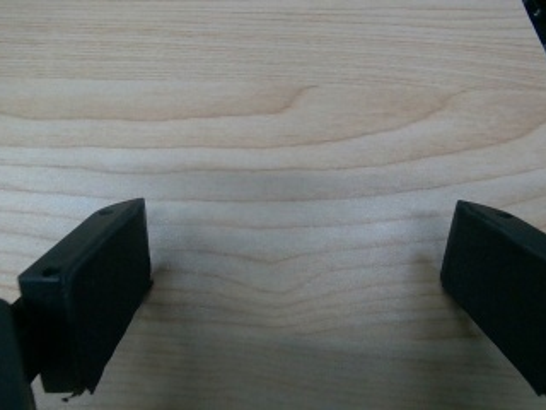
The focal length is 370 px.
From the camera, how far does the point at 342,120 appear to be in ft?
0.420

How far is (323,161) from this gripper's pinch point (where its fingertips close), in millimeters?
25

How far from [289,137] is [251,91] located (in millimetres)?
24

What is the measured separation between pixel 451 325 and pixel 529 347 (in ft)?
0.111

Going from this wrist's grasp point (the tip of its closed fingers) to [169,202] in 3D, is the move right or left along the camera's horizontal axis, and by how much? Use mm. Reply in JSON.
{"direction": "left", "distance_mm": 36}

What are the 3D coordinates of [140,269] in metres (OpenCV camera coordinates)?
(-0.031, 0.015, 0.086)

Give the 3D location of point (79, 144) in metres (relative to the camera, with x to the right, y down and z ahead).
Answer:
(-0.065, -0.020, 0.121)

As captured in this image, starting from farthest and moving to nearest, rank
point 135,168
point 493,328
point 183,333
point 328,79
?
point 328,79
point 135,168
point 183,333
point 493,328

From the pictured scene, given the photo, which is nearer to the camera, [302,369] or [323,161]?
[302,369]

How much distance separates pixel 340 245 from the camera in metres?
0.107

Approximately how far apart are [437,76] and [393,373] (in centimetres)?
10.6

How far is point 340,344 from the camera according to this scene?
95 millimetres

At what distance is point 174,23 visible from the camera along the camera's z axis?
0.150 meters

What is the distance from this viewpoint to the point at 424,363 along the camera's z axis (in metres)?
0.093

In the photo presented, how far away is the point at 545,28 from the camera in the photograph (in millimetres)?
1054

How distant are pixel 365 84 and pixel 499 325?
3.66 inches

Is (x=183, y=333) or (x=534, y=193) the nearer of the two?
(x=183, y=333)

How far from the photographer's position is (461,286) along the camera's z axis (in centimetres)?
8.5

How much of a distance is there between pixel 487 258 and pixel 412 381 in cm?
3.7

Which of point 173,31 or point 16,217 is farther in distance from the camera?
point 173,31

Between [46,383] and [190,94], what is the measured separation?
9.9 cm

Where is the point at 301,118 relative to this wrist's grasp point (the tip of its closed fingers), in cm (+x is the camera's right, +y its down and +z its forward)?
(0.5, -3.6, 1.5)

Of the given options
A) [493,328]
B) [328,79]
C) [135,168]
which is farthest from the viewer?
[328,79]

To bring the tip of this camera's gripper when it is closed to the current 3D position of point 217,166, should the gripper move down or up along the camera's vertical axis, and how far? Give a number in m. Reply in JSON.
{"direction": "up", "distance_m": 0.019}

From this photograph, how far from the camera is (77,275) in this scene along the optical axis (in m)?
0.061

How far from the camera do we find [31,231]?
10.6 cm

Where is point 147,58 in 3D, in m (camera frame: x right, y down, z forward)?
(-0.048, -0.056, 0.140)
